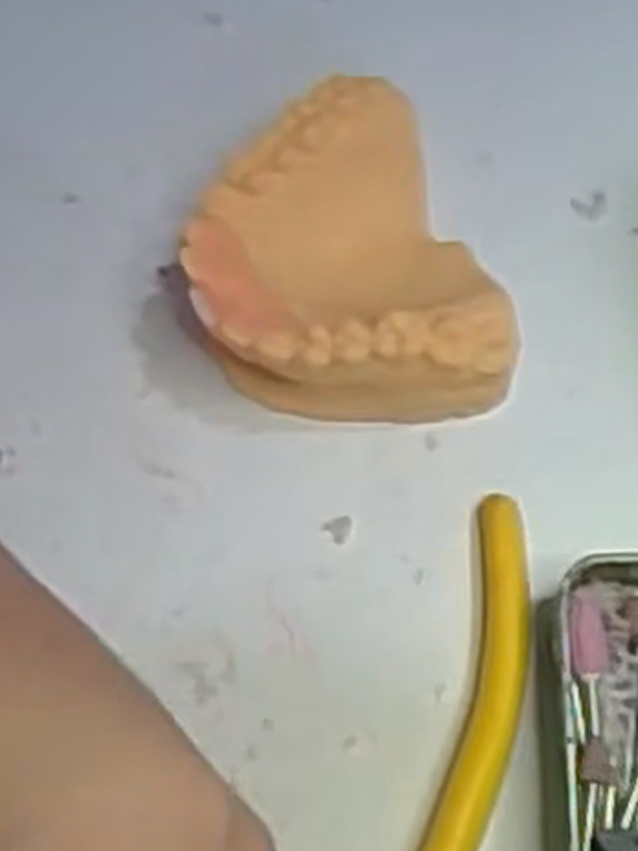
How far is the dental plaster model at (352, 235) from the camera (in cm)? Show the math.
Edge pixels: (308, 89), (477, 417)
Real size: about 7.8 cm
Size in the image = sqrt((477 - 308)^2 + (417 - 89)^2) = 369 px
Focal length: about 1380 px
Distance = focal length * real size / size in the image = 1380 * 7.8 / 369 = 29.2 cm
